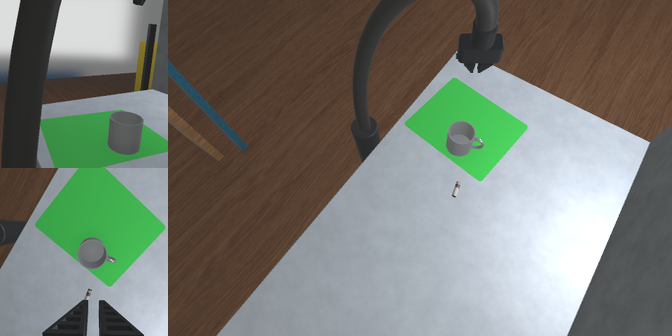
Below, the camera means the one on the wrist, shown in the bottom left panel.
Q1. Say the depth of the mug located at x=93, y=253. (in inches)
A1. 19.4 in

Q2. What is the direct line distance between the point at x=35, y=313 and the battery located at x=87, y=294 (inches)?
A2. 8.1 in

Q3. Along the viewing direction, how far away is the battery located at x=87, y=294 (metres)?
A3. 0.509 m

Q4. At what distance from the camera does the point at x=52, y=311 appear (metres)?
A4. 0.542 m

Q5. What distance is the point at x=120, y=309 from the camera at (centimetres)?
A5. 52.9 cm

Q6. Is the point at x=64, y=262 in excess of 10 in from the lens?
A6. Yes

